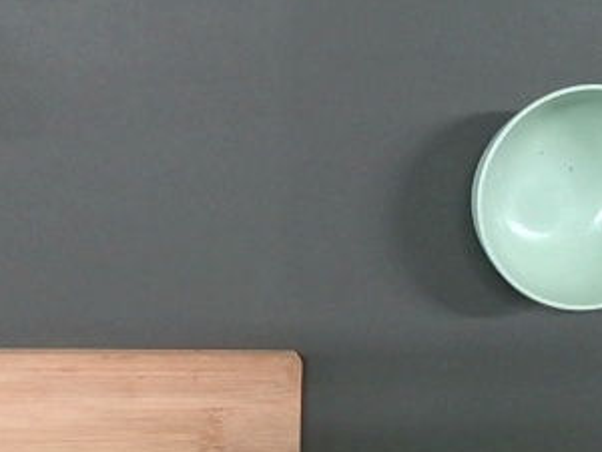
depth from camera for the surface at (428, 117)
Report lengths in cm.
52.2 cm
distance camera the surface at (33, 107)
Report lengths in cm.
48.0 cm
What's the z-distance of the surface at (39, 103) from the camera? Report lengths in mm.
481 mm
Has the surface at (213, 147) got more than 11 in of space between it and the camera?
yes
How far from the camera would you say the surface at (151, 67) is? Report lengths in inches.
19.3 in
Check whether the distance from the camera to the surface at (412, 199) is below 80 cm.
yes
